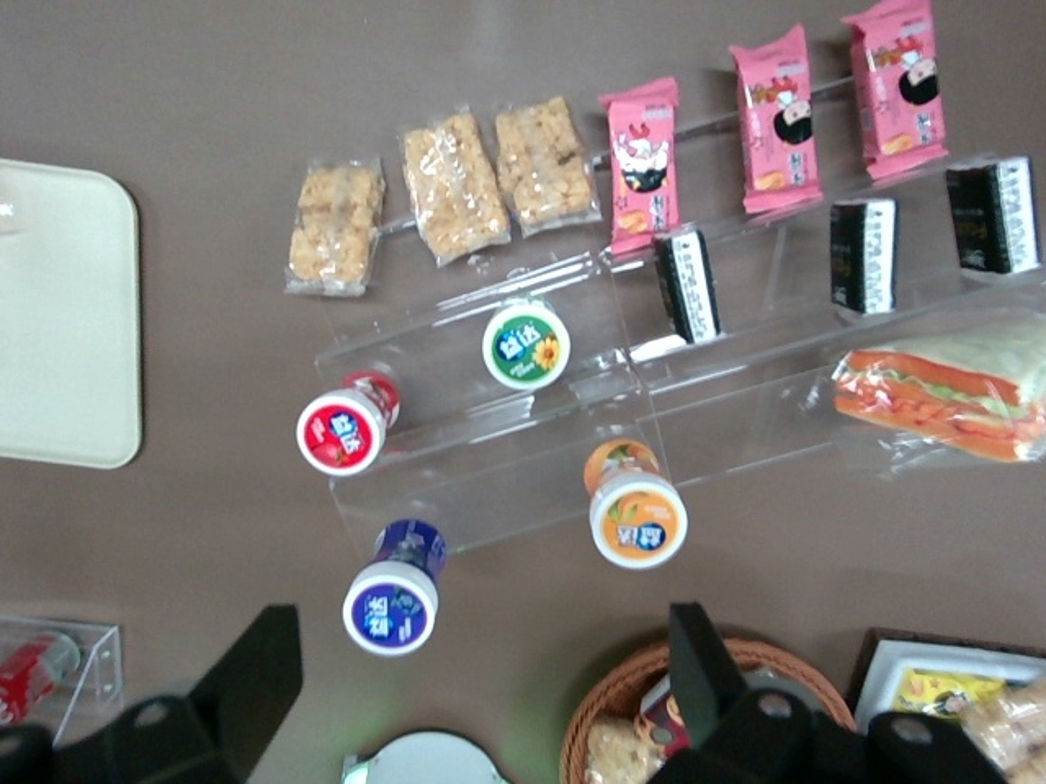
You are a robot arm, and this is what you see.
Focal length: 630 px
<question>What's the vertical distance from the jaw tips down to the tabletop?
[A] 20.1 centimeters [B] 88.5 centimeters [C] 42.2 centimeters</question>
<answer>[C]</answer>
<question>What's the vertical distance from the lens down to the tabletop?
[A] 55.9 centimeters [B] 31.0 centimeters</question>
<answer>[A]</answer>
